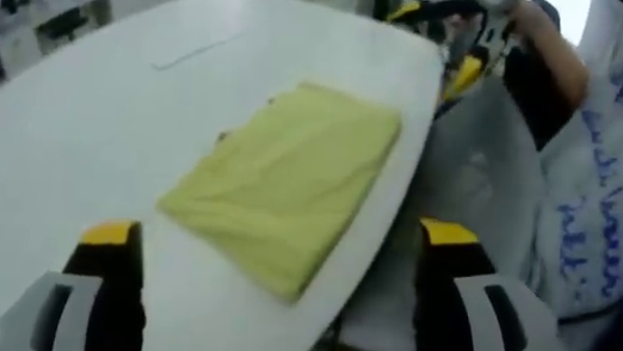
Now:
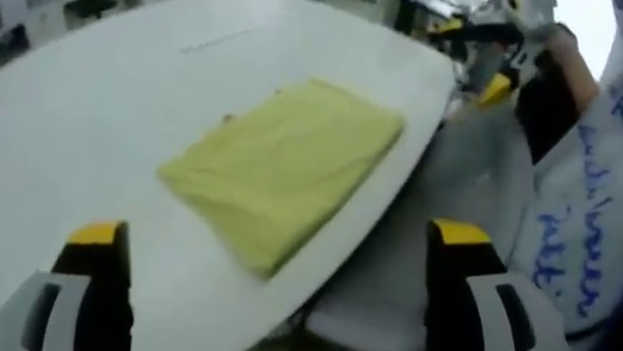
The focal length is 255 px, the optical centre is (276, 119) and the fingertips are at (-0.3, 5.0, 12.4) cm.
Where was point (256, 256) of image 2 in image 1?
[278, 281]
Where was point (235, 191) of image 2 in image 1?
[245, 216]
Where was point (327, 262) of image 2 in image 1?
[349, 276]
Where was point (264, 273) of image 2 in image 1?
[290, 297]
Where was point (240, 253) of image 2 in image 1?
[261, 280]
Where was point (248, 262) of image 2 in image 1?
[271, 288]
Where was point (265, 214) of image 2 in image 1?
[280, 236]
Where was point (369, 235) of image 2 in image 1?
[385, 242]
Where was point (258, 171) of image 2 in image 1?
[264, 191]
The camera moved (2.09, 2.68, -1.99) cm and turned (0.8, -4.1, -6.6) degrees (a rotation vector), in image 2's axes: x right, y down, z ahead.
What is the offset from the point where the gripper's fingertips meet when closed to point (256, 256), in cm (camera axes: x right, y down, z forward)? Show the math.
In image 1: (278, 281)
Lens distortion: too large to triangulate
Depth by eye: about 24.4 cm
Right of the camera: about -2.2 cm
Down from the camera: about 14.6 cm
Offset = (right, down, depth) - fingertips = (-2.2, 14.6, 24.4) - (-0.3, 5.0, 12.4) = (-1.9, 9.6, 12.0) cm
Would the fingertips close on that exact spot? no
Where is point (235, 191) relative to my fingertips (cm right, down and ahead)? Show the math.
In image 1: (245, 216)
Lens distortion: too large to triangulate
Depth by eye: about 31.0 cm
Right of the camera: about -5.1 cm
Down from the camera: about 9.1 cm
Offset = (right, down, depth) - fingertips = (-5.1, 9.1, 31.0) - (-0.3, 5.0, 12.4) = (-4.8, 4.1, 18.6) cm
Would the fingertips close on that exact spot? no
